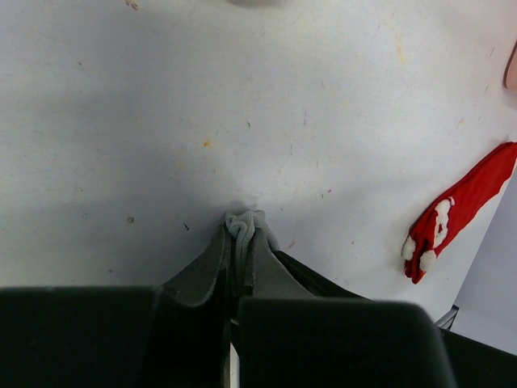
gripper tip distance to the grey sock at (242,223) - 7 mm
